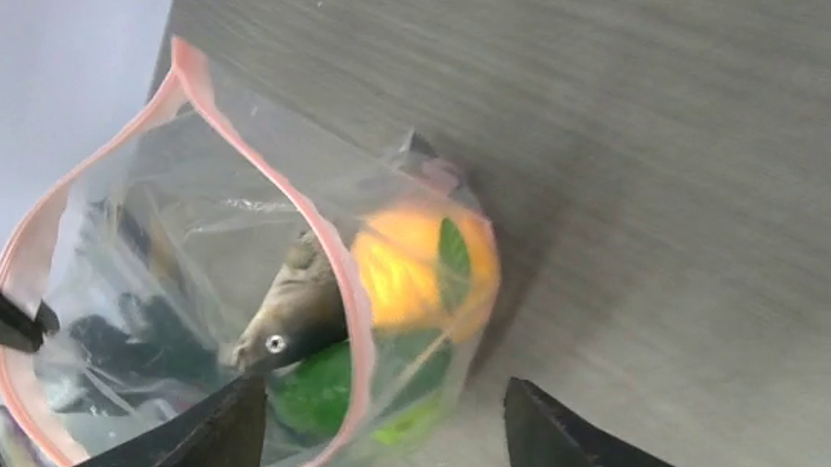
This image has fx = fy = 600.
can u tell if the fish @ (x=297, y=322) is left or right of gripper left
How far forward along the gripper's pointing direction does the fish @ (x=297, y=322) sit relative to the gripper's fingertips in m? Number only. 0.083
